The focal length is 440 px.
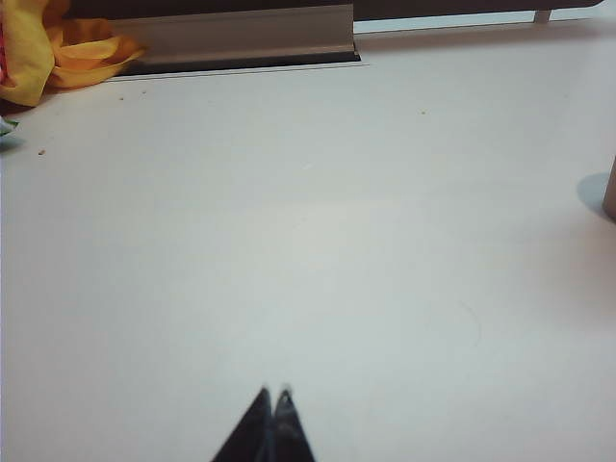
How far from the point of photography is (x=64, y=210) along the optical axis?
369mm

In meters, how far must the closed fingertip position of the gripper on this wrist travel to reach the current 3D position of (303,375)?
0.141

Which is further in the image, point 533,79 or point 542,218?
point 533,79

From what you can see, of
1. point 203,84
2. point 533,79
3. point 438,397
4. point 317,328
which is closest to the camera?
point 438,397

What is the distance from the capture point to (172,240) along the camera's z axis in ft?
1.074

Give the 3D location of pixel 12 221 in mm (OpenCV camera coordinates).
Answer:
(-250, -9, 360)

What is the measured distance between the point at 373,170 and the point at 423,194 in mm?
54

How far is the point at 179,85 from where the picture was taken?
0.591 meters

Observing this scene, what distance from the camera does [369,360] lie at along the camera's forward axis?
9.27 inches

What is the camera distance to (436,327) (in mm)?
250

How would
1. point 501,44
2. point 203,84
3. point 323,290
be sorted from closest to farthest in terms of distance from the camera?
1. point 323,290
2. point 203,84
3. point 501,44

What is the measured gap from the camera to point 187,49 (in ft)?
2.265

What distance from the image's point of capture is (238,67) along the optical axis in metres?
0.633

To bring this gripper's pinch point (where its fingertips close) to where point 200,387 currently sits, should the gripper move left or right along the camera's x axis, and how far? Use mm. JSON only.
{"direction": "left", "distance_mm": 51}

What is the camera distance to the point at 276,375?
232 mm

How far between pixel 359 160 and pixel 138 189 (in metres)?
0.201

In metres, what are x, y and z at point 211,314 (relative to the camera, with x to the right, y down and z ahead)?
(-0.064, 0.050, 0.268)

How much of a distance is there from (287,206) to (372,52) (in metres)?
0.401

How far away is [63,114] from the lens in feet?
1.755

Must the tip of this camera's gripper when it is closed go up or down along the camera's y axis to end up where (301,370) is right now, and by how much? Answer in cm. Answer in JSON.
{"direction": "down", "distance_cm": 3.6}

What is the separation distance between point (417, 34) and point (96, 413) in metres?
0.696

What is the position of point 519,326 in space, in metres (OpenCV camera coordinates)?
(0.114, 0.053, 0.248)

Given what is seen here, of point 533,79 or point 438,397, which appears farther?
point 533,79

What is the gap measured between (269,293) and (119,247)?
0.417 feet

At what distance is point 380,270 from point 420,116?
0.244 metres

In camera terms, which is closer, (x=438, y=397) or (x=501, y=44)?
(x=438, y=397)

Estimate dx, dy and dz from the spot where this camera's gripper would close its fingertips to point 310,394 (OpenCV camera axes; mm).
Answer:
(6, 44, 127)
